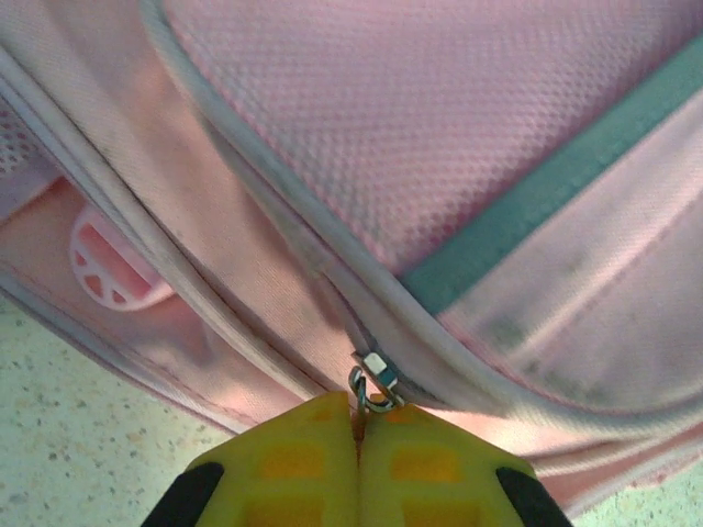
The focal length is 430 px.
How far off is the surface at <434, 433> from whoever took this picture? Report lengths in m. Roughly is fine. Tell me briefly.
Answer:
The camera is 0.07 m from the surface at <434, 433>.
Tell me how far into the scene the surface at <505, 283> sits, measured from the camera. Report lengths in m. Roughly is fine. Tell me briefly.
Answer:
Roughly 0.08 m from the viewpoint.
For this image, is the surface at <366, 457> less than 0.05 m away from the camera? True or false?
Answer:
False.
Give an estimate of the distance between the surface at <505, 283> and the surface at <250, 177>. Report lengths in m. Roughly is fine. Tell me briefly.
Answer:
Best guess: 0.05 m.
